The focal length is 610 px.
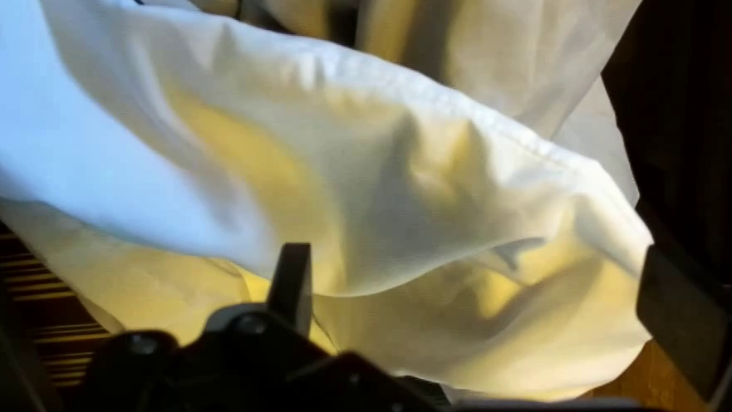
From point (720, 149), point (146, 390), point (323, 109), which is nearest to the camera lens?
point (146, 390)

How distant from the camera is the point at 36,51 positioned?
215 mm

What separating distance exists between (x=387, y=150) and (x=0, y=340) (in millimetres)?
199

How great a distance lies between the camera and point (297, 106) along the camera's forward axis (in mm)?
214

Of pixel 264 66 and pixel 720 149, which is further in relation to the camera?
pixel 720 149

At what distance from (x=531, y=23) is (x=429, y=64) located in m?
0.04

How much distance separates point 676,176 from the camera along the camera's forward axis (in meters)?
0.92

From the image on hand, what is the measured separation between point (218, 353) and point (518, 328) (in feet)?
0.56

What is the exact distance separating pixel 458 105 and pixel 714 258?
0.78 m

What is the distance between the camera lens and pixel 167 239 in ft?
0.74

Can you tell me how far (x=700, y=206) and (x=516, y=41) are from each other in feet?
2.48

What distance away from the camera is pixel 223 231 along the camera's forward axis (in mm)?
233

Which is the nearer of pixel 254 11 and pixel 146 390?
pixel 146 390

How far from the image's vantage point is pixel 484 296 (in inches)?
10.30

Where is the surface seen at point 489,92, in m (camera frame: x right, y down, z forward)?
(0.044, -0.040, 0.217)

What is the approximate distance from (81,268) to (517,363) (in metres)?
0.21

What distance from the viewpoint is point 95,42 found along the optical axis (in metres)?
0.22

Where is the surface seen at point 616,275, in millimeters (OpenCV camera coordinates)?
(94, 26, 231)

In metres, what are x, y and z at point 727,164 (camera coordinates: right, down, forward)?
(0.438, -0.051, 0.747)

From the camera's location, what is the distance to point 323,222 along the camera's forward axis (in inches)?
9.42

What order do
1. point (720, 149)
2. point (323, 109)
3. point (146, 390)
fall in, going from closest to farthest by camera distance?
point (146, 390)
point (323, 109)
point (720, 149)

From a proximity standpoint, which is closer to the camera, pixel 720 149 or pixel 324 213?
pixel 324 213

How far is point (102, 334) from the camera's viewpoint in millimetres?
495
